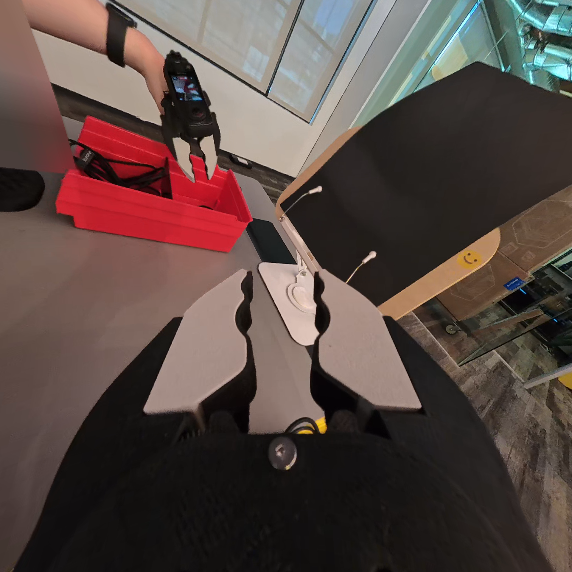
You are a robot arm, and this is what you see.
Q1. What's the distance from my viewpoint to the black wristband at (117, 40) in centimetres? Number only.
A1. 35.8

Q2. Compare the depth of the grey table at (93, 294) and the white base plate at (278, 287). Which is farther?
A2. white base plate

Q3. Need depth of the bin at (148, 213) from the camera. (Unit: centimetres) Number only.
A3. 40.3

Q4. Would you say pixel (506, 436) or pixel (315, 359) is farther from the camera?
A4. pixel (506, 436)

Q5. Figure out whether pixel (530, 232) or pixel (249, 183) is nearer the camera.
A5. pixel (249, 183)

Q6. Tell me how far into the scene pixel (184, 90) sits, measured from the camera. (Unit: centimetres) Number only.
A6. 34.1

Q7. Pixel (23, 180) — depth in centimetres? Number only.
A7. 38.0

